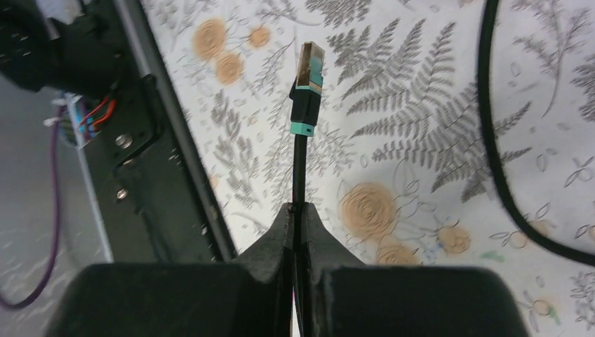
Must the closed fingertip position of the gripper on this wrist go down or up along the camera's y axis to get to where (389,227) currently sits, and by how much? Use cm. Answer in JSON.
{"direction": "down", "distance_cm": 2.0}

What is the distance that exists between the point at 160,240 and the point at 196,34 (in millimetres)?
202

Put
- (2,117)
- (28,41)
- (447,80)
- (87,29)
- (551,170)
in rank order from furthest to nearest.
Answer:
1. (2,117)
2. (87,29)
3. (28,41)
4. (447,80)
5. (551,170)

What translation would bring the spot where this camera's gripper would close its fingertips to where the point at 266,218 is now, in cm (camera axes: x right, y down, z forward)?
(-2.6, 2.0, 9.8)

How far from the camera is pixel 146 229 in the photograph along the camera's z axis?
0.294 m

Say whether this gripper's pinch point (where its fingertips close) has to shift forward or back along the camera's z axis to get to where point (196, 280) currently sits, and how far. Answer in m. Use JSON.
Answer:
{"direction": "back", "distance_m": 0.116}

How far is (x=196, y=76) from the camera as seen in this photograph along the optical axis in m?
0.288

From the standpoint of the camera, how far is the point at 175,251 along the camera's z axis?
0.280m

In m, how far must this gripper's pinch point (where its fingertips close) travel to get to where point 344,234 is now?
0.084

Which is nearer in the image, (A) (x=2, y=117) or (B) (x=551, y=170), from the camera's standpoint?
(B) (x=551, y=170)

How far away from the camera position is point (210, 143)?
0.275 m

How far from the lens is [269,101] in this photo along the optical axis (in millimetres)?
254

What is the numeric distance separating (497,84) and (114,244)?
36.3 cm

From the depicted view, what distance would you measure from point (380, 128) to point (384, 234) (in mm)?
74

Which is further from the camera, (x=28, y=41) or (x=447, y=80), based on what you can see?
(x=28, y=41)

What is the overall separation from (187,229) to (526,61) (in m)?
0.286

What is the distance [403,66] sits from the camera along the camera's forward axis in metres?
0.214

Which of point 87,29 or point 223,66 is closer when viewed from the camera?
point 223,66

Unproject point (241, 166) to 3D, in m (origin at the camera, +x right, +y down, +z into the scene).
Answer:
(-0.051, -0.005, 0.260)

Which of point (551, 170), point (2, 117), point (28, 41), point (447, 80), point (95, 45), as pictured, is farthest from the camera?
point (2, 117)

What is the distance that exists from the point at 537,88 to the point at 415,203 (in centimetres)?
10.1

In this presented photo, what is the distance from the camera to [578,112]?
6.83 inches

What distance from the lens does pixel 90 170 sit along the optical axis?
33.5 cm

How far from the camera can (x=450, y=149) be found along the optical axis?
198 mm

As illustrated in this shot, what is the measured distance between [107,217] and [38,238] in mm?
131

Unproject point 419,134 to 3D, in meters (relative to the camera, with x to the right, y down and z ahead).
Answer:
(0.081, -0.026, 0.206)

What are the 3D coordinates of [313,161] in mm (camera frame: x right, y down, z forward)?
(10, -8, 235)
